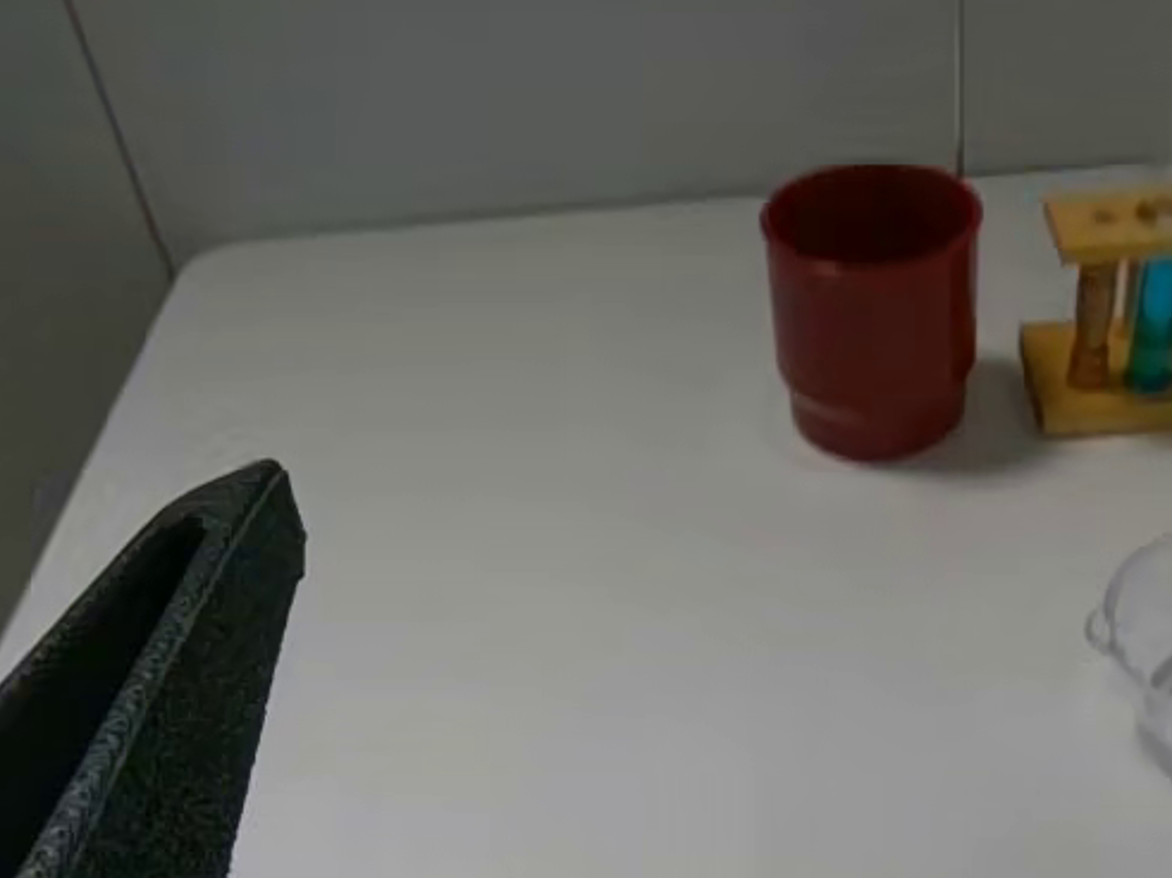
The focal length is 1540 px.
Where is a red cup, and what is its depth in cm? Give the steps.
Location: (862, 223)
Edge pixels: (871, 165), (871, 459)
Apparent size = 459 - 165 = 294 px
Real size: about 11.4 cm
Distance = focal length * real size / apparent size = 1540 * 11.4 / 294 = 59.7 cm
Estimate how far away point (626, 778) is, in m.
0.49
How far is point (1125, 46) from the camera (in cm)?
72.3
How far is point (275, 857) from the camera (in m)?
0.47
